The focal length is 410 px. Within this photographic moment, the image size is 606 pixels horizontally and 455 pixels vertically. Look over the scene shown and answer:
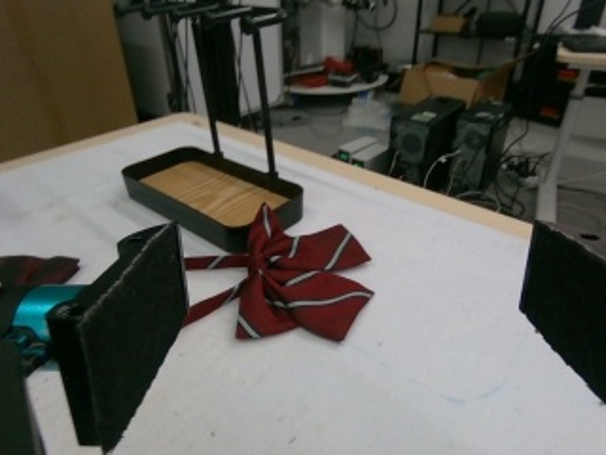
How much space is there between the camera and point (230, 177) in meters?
0.482

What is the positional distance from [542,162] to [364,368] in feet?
6.736

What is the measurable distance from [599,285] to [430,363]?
20.9 cm

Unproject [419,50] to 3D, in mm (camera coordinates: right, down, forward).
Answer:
(888, -1349, 3103)

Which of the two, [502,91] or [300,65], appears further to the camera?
[300,65]

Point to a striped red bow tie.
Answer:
[296, 272]

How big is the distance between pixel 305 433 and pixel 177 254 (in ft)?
0.584

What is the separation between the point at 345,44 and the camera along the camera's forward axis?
3.097 meters

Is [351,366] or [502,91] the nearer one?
[351,366]

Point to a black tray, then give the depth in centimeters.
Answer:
(203, 196), 44.7 centimeters

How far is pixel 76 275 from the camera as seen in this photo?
1.153 ft

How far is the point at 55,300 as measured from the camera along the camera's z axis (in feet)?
0.232

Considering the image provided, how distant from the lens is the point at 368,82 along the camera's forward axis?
2.946m

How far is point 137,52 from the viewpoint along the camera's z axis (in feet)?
7.157

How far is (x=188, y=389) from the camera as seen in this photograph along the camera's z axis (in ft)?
0.836

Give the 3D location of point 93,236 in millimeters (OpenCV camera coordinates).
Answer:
(-203, 8, 403)

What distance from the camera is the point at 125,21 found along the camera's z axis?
2123 millimetres

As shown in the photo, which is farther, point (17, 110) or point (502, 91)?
point (502, 91)

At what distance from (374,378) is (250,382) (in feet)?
0.253
